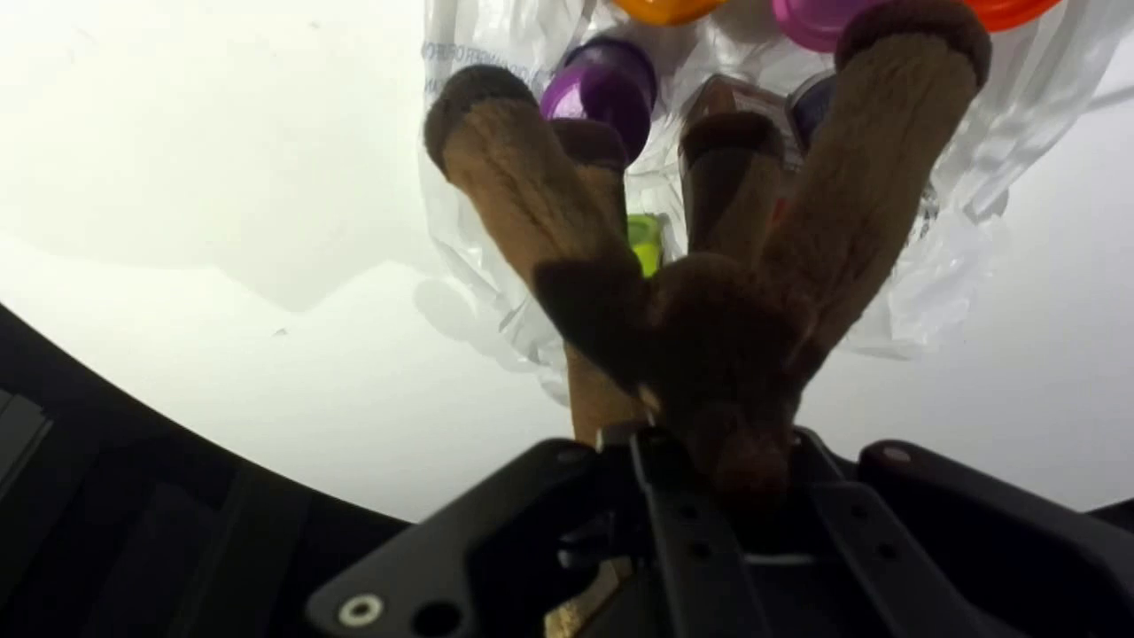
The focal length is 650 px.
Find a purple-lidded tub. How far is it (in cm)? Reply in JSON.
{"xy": [604, 82], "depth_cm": 24.7}
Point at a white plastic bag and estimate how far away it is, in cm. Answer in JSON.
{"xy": [517, 34], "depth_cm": 24.5}
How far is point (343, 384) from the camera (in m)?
0.504
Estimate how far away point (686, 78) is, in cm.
29.6
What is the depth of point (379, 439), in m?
0.564
